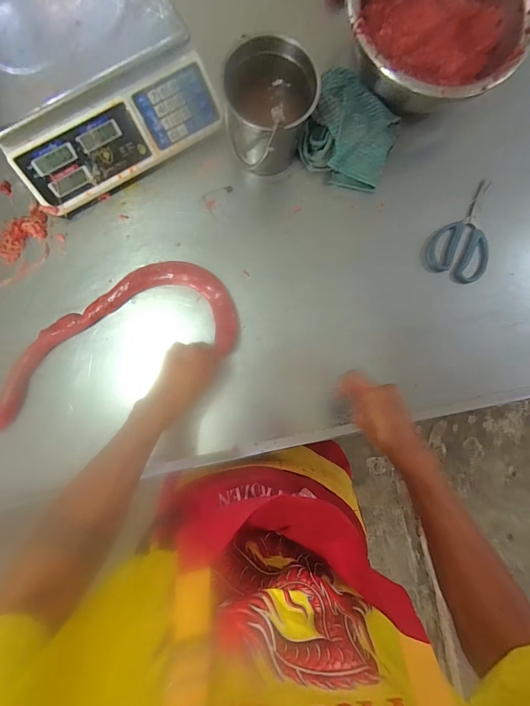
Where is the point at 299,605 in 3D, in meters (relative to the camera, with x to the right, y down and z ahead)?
(0.029, 0.208, 0.273)

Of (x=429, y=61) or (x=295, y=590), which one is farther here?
(x=429, y=61)

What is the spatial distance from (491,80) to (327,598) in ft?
2.334

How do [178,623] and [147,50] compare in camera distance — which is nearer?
[178,623]

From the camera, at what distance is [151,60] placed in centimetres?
48.6

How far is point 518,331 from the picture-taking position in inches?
24.12

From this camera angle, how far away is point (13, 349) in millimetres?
553

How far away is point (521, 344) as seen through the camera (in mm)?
612

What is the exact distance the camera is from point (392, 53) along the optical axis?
0.544 meters

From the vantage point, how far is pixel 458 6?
53.0cm

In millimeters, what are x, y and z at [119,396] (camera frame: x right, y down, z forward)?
(-255, 76, 583)

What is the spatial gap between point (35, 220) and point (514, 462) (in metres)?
1.895

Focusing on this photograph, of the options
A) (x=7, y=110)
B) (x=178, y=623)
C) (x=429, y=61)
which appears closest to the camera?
(x=178, y=623)

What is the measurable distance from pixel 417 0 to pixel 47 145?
625 mm

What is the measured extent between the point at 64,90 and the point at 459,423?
1620mm

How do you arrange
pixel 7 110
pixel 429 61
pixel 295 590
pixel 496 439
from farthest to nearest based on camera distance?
pixel 496 439, pixel 429 61, pixel 7 110, pixel 295 590

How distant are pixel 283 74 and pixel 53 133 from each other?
1.147 feet

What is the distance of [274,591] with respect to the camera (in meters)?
0.272

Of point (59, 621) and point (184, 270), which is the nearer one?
point (59, 621)

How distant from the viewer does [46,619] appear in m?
0.290

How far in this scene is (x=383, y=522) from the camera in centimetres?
136.9

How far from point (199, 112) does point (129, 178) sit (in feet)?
0.509

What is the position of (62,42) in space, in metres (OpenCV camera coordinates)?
(-0.286, -0.440, 0.470)
